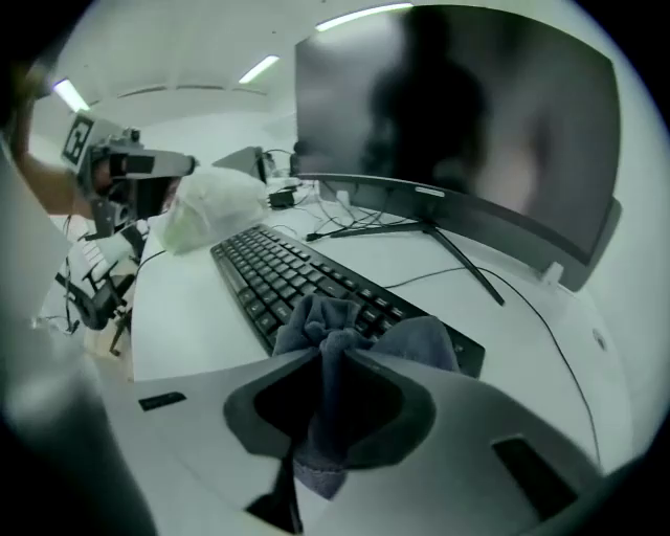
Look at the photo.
The black keyboard at (275, 275) — depth?
=> 20.1cm
Could you estimate how far point (219, 330) is from the camera?
=> 16.0cm
What is the depth value of point (209, 171)?
=> 28.5cm
How much farther off is point (437, 207) than point (458, 277)?
=> 10.2cm
Is point (222, 240) more remote from the camera than point (217, 354)? Return a boolean.
=> True
Tell me how far into the scene point (454, 245) sits, measured from the camera.
=> 26.3cm
Could you work out the distance between the black keyboard at (275, 275) and point (217, 354)?
=> 11.7cm
